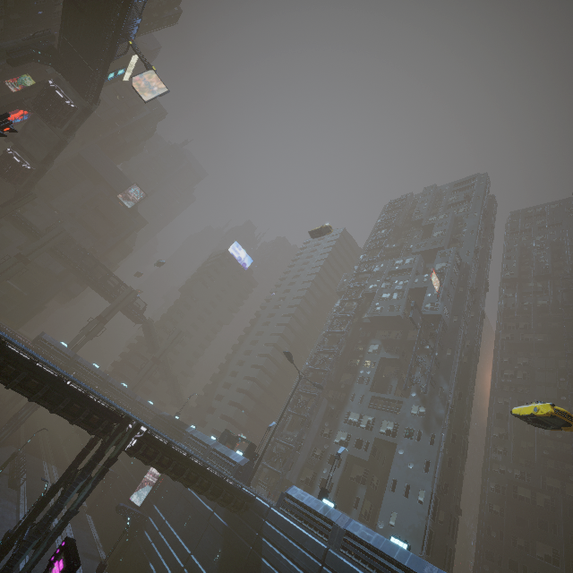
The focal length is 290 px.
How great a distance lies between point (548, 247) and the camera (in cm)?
6900

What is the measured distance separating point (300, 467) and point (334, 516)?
68.5 ft

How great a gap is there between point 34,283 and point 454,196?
95200 millimetres

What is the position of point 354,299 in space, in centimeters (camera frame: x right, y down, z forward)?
(1340, 254, 5606)

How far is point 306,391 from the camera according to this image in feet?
153

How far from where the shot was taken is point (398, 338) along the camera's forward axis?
4622 centimetres

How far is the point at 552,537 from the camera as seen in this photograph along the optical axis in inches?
1484

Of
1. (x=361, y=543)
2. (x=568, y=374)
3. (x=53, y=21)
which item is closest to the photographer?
(x=361, y=543)

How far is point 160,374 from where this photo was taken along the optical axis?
228 feet

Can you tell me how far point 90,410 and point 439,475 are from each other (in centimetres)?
3452

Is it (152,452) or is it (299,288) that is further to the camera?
(299,288)

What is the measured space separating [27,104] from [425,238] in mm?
71835

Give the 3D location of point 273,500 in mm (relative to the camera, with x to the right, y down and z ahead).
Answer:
(-1658, 27274, 36594)

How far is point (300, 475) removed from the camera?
1544 inches

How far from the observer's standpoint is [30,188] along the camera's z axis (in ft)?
156

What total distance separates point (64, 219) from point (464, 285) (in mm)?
84274

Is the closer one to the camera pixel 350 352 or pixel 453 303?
pixel 453 303

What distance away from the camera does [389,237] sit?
65.8m

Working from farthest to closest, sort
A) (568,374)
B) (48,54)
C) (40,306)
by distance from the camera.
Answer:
(40,306)
(568,374)
(48,54)

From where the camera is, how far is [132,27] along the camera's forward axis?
30797mm

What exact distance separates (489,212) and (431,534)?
62.4 m

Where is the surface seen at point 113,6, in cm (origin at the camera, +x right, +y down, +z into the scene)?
(-1624, -2623, 2686)

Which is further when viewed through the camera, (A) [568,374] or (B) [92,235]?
(B) [92,235]
